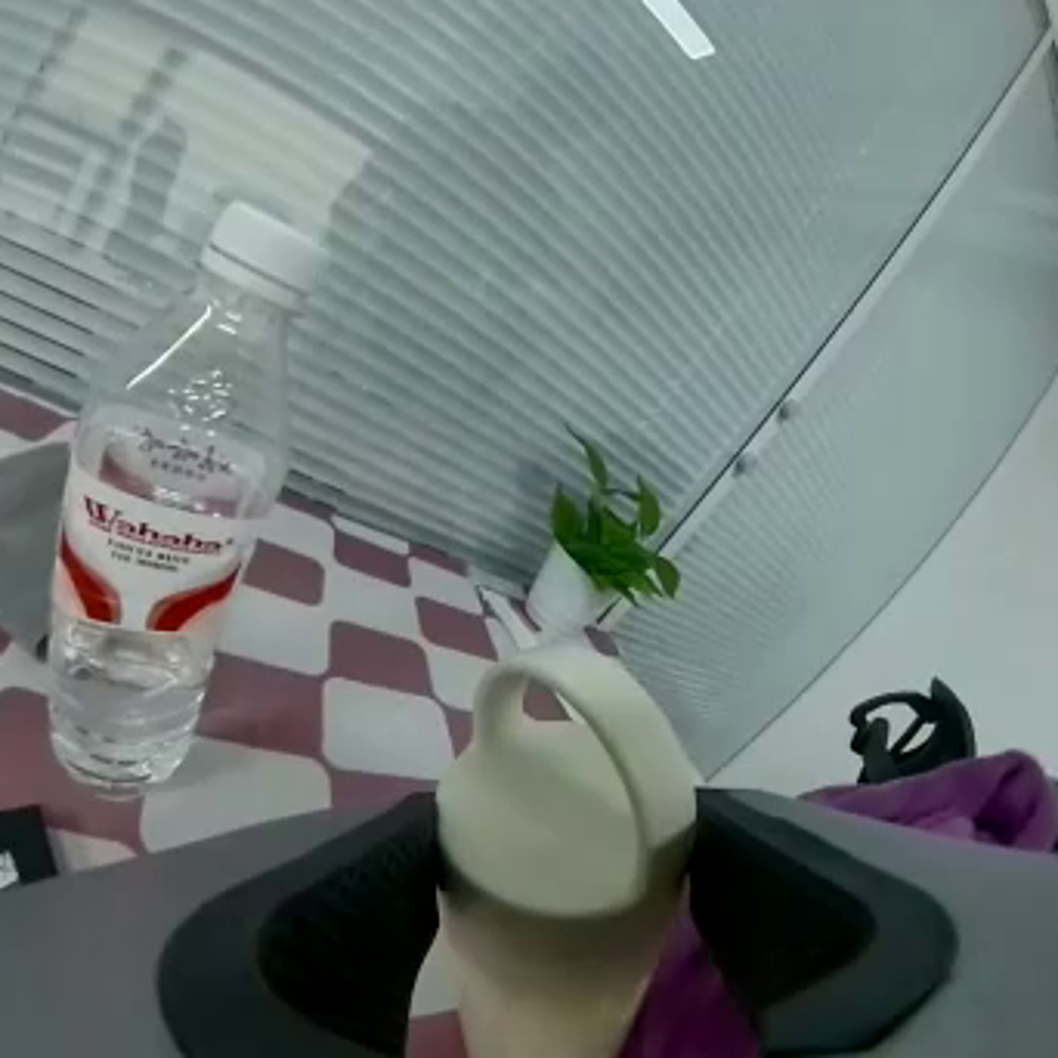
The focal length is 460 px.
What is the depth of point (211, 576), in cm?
12.0
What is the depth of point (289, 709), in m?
0.252
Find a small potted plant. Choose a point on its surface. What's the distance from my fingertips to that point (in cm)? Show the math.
Where the fingertips would meet: at (594, 781), depth ≈ 11.0 cm
Small potted plant: at (598, 555), depth ≈ 52.7 cm
Forward = object depth - fingertip depth = 52.7 - 11.0 = 41.7 cm
Right of the fingertips ≈ 3.3 cm
Down from the fingertips ≈ -6.6 cm
Distance = sqrt(forward^2 + right^2 + down^2) = sqrt(41.7^2 + 3.3^2 + (-6.6)^2) = 42.3 cm
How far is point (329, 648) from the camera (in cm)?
31.5
